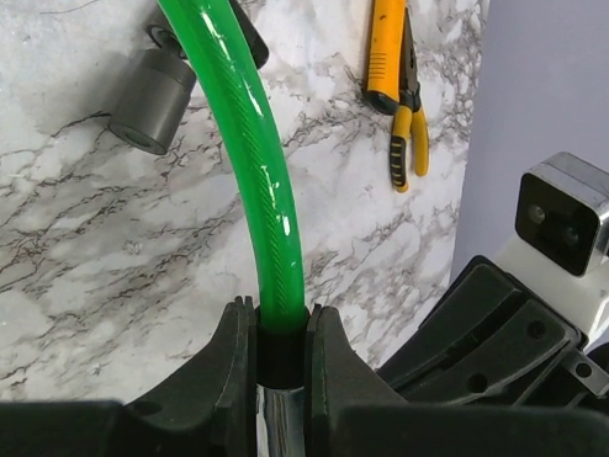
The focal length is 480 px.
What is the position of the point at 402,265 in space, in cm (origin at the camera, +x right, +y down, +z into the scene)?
(11.2, 4.3, 55.1)

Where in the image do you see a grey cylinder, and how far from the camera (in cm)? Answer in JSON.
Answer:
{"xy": [153, 99], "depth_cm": 21.6}

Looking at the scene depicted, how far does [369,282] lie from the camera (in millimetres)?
495

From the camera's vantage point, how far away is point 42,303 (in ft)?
0.745

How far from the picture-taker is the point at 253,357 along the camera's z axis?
0.097 meters

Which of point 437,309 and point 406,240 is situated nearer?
point 437,309

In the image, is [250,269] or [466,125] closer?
[250,269]

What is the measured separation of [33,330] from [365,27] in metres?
0.313

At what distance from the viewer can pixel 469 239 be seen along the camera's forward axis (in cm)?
68.7

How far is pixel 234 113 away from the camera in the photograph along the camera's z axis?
0.331 feet

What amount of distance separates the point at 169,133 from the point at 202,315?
135 mm

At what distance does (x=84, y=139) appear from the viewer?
8.92 inches

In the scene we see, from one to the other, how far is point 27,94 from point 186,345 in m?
0.172

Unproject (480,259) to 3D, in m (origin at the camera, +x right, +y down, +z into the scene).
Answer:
(0.084, 0.015, 0.230)

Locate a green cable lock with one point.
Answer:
[264, 176]

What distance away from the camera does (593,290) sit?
8.15 inches

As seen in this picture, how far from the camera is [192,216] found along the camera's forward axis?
288 mm

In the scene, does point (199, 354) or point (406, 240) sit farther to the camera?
point (406, 240)

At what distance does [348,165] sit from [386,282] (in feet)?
0.560
